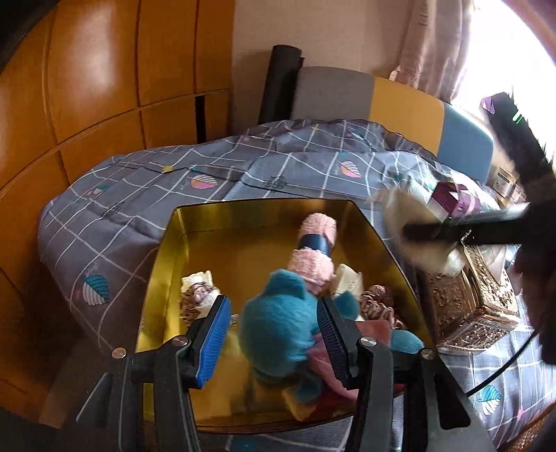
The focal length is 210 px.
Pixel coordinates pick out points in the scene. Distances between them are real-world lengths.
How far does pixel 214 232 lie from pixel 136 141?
2.368 feet

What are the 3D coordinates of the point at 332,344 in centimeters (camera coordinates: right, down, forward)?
(2.7, 4.5, 8.6)

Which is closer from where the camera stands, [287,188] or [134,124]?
[287,188]

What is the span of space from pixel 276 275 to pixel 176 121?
3.450ft

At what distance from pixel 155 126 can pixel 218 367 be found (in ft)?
3.20

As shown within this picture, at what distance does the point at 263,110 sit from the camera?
1022mm

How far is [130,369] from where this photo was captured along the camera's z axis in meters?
0.06

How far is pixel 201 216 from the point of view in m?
0.31

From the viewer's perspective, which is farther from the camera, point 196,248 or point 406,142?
point 406,142

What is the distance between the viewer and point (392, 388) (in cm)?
4.7

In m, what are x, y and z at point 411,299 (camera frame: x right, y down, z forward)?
(0.155, 0.063, 0.196)

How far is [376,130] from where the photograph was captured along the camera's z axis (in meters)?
0.79

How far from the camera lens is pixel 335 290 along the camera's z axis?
0.761 feet

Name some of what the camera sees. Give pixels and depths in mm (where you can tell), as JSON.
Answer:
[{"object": "dark band", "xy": [313, 247]}, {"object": "ornate gold tissue box", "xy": [473, 306]}, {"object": "grey checked bedspread", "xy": [139, 209], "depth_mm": 369}, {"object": "gold tin box", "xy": [163, 264], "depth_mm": 235}, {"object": "pink cloth", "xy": [330, 376]}, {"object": "teal plush toy", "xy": [278, 327], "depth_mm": 130}]

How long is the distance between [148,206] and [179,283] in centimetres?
21.8

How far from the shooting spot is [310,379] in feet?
0.44

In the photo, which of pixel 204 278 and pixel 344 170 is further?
pixel 344 170

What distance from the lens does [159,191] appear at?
41.6 cm
